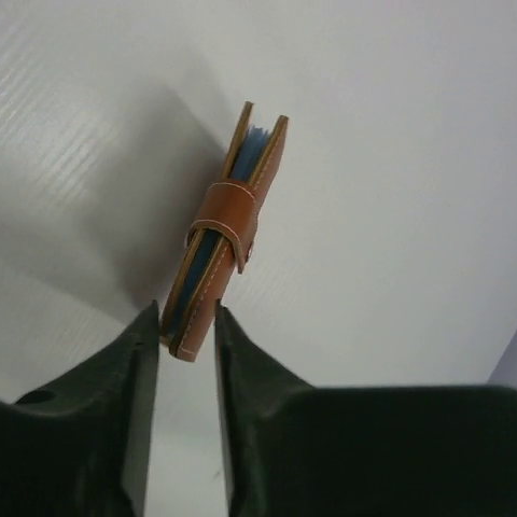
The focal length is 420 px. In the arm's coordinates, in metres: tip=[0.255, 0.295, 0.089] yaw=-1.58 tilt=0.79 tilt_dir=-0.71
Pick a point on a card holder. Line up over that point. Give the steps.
Card holder: at (226, 232)
Where the gripper would land: (108, 264)
Error right in the picture ≈ 0.027 m
Error up in the picture ≈ 0.024 m
Picture right, in the arm's axes = (cos(yaw), sin(yaw)) = (cos(-1.58), sin(-1.58)) = (-0.009, -1.000)
Picture up, in the arm's axes = (-sin(yaw), cos(yaw)) = (1.000, -0.009)
Move = error right × picture right + error up × picture up = 0.027 × (-0.009, -1.000) + 0.024 × (1.000, -0.009) = (0.024, -0.027) m
Target = tip + move = (0.255, 0.295) + (0.024, -0.027) = (0.279, 0.268) m
Length of the move = √(0.024² + (-0.027)²) = 0.036 m
Lined up before moving (within 0.02 m)? 0.036 ≥ 0.02, so no
